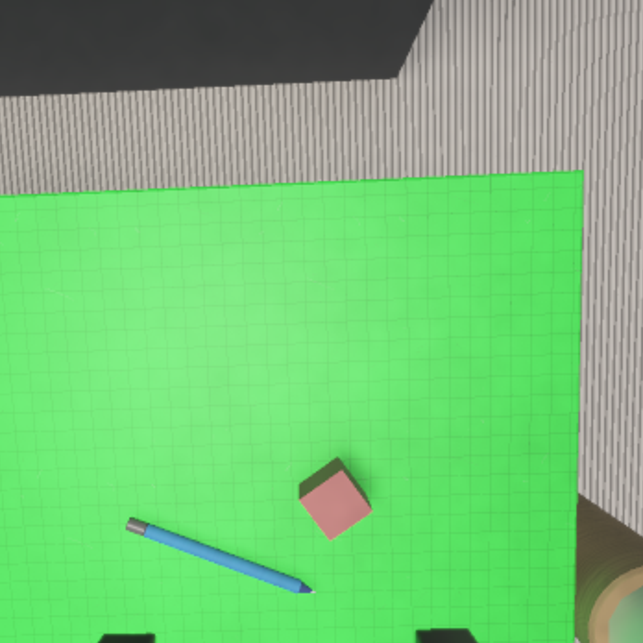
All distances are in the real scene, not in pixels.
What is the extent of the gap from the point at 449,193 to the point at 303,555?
0.857 feet

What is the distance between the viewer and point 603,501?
3.948ft

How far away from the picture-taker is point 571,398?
422 mm

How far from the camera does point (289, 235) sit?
1.340ft

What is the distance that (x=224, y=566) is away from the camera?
1.333ft

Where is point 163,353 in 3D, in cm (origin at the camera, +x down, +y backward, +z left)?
(2.2, -40.7, 10.6)

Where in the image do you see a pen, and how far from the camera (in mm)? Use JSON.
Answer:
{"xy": [217, 557], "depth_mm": 405}

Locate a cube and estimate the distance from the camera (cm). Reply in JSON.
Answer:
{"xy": [333, 499], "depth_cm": 38.3}

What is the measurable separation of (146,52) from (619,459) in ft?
3.601

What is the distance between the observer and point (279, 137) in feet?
3.764

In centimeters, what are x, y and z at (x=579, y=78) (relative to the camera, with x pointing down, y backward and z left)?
(-42.5, -116.9, -45.3)

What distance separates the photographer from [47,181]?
1.129m

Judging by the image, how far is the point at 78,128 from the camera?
1129 mm

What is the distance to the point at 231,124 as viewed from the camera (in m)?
1.142
